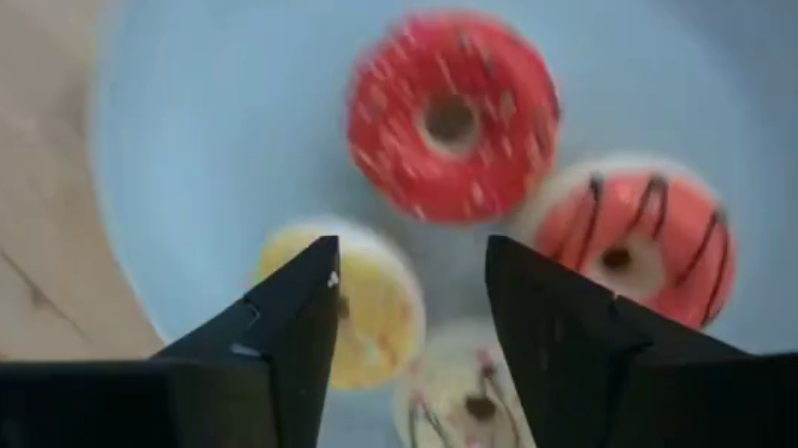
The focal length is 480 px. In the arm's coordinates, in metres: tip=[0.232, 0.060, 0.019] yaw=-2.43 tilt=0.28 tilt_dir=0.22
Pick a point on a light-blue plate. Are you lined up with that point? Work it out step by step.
Light-blue plate: pixel (682, 12)
Spot straight below the gripper: (438, 226)
Offset right in the image: about 0.055 m
Offset up in the image: about 0.056 m
Image right, in the arm's axes = (cos(yaw), sin(yaw)) = (cos(-2.43), sin(-2.43)) = (-0.757, -0.653)
Image up, in the arm's axes = (-sin(yaw), cos(yaw)) = (0.653, -0.757)
Move = offset right * image right + offset up * image up = 0.055 * (-0.757, -0.653) + 0.056 * (0.653, -0.757) = (-0.005, -0.078) m
Target = tip + move = (0.232, 0.060) + (-0.005, -0.078) = (0.227, -0.018) m
Length of the move = sqrt((-0.005)^2 + (-0.078)^2) = 0.078 m
Lined up (within 0.02 m)? 0.078 >= 0.02, so no
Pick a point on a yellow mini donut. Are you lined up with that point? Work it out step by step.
Yellow mini donut: pixel (381, 332)
Spot straight below the gripper: (438, 226)
Offset right in the image: about -0.010 m
Offset up in the image: about -0.021 m
Image right, in the arm's axes = (cos(yaw), sin(yaw)) = (cos(-2.43), sin(-2.43)) = (-0.757, -0.653)
Image up, in the arm's axes = (-sin(yaw), cos(yaw)) = (0.653, -0.757)
Move = offset right * image right + offset up * image up = -0.010 * (-0.757, -0.653) + (-0.021) * (0.653, -0.757) = (-0.006, 0.022) m
Target = tip + move = (0.232, 0.060) + (-0.006, 0.022) = (0.226, 0.082) m
Length of the move = sqrt((-0.006)^2 + 0.022^2) = 0.023 m
Lined up (within 0.02 m)? 0.023 >= 0.02, so no
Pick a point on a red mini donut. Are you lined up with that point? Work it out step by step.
Red mini donut: pixel (453, 103)
Spot straight below the gripper: (438, 226)
Offset right in the image: about 0.005 m
Offset up in the image: about 0.035 m
Image right, in the arm's axes = (cos(yaw), sin(yaw)) = (cos(-2.43), sin(-2.43)) = (-0.757, -0.653)
Image up, in the arm's axes = (-sin(yaw), cos(yaw)) = (0.653, -0.757)
Move = offset right * image right + offset up * image up = 0.005 * (-0.757, -0.653) + 0.035 * (0.653, -0.757) = (0.019, -0.030) m
Target = tip + move = (0.232, 0.060) + (0.019, -0.030) = (0.251, 0.030) m
Length of the move = sqrt(0.019^2 + (-0.030)^2) = 0.036 m
Lined up (within 0.02 m)? 0.036 >= 0.02, so no
